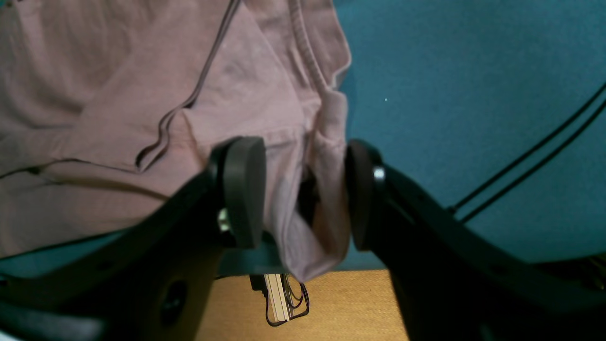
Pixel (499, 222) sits 14.3 centimetres from the camera.
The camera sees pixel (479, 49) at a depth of 14.1 centimetres.
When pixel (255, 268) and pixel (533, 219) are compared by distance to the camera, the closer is pixel (533, 219).
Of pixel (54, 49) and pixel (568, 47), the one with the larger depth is pixel (54, 49).
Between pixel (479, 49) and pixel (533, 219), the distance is 9.7 centimetres.
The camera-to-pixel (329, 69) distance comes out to 14.7 centimetres.
